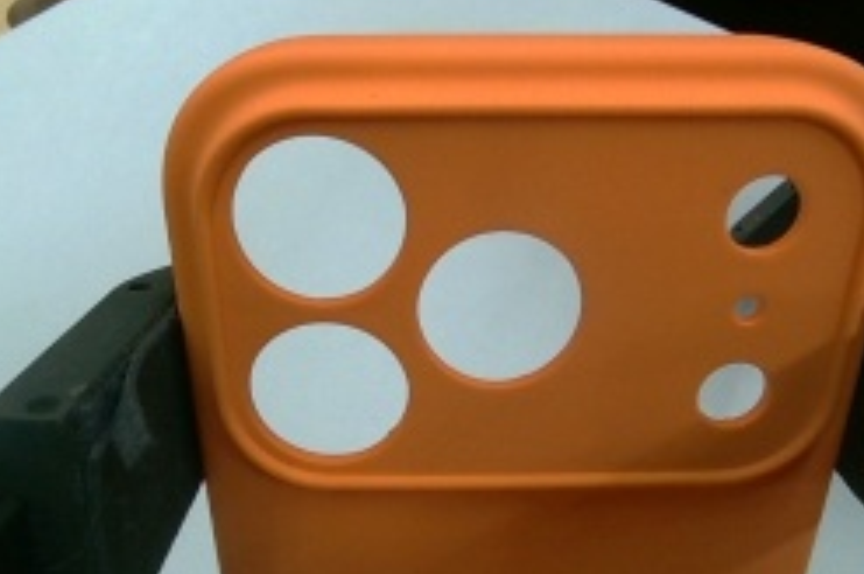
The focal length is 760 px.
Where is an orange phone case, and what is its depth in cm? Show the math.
Pixel: (533, 558)
Opposite edges: (194, 374), (855, 374)
Apparent size = 855 - 194 = 661 px
Physical size ≈ 7.3 cm
Depth = focal length × physical size / apparent size = 760 × 7.3 / 661 = 8.4 cm
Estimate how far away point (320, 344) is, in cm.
30.7
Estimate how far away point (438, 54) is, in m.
0.07
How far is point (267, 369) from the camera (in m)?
0.30
